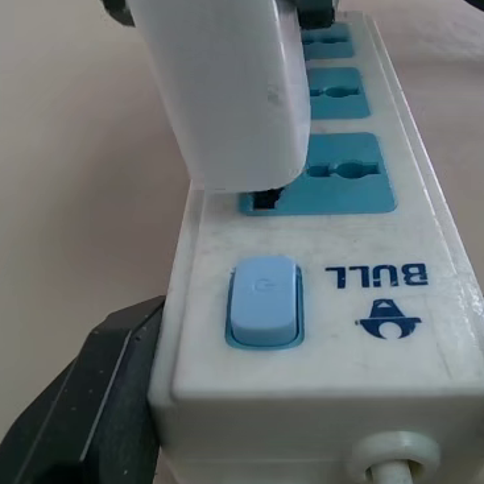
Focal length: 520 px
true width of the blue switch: 1.2 cm
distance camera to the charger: 8.2 cm
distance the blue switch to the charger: 3.7 cm
